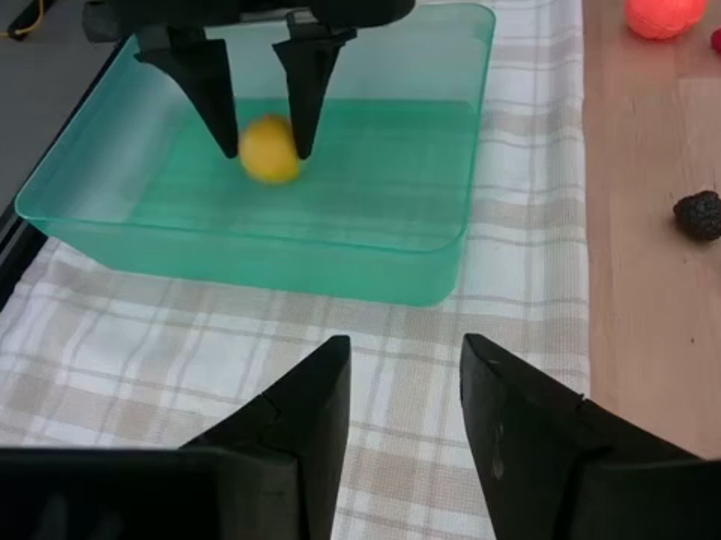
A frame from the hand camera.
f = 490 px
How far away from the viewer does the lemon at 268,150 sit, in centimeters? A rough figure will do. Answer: approx. 30 cm
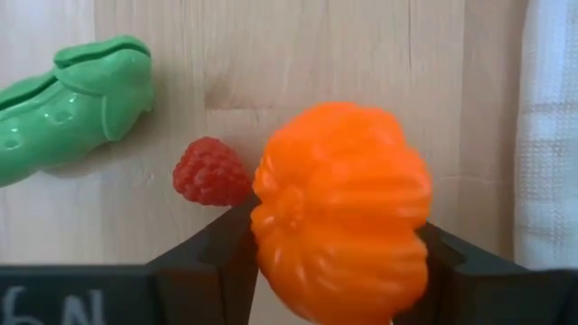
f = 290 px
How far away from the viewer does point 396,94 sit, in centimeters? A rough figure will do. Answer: approx. 11 cm
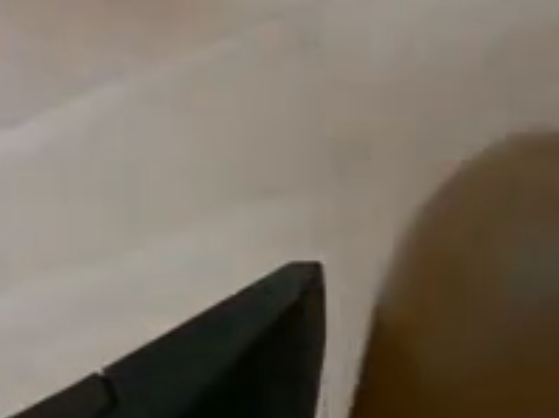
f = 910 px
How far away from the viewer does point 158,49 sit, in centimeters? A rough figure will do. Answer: approx. 10 cm
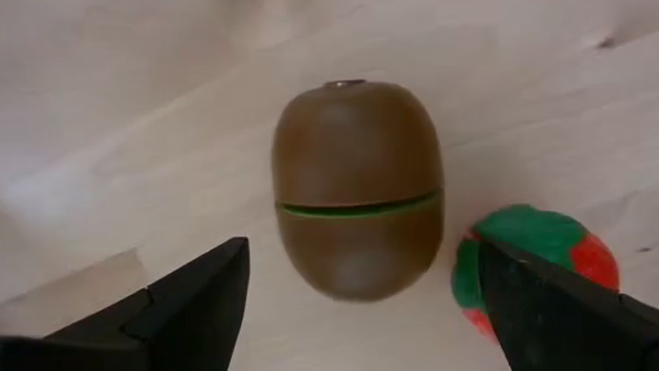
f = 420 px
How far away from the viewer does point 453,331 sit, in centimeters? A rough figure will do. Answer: approx. 14 cm
